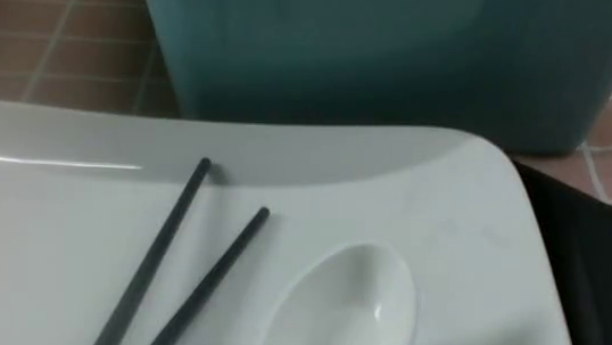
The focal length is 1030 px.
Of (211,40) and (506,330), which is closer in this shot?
(506,330)

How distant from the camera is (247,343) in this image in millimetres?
323

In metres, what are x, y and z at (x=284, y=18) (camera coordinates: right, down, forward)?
(-0.008, -0.056, 0.389)

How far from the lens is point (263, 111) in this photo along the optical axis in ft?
1.409

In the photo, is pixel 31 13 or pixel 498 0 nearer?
pixel 498 0

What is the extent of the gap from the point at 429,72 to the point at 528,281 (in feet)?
0.338

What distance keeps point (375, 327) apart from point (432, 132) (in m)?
0.103

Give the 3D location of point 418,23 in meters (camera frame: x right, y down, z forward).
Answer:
(0.041, -0.055, 0.389)

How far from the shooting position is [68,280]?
0.344 metres

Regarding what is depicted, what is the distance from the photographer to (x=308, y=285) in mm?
345

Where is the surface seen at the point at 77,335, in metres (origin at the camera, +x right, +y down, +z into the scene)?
(-0.072, 0.051, 0.323)

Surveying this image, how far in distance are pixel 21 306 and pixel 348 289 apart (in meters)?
0.107

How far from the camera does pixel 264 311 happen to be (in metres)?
0.336

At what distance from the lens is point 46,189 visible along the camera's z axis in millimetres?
384

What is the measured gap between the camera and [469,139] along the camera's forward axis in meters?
0.401

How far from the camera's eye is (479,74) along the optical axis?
0.410 m

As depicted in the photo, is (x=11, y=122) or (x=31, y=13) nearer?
(x=11, y=122)

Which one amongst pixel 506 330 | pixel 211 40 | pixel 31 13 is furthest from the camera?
pixel 31 13

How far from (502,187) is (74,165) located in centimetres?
16.1

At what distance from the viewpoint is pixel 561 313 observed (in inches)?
13.20

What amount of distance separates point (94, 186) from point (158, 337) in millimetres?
87

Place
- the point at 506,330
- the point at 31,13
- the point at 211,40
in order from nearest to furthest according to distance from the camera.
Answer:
the point at 506,330
the point at 211,40
the point at 31,13

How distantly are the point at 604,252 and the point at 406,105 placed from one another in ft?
0.359
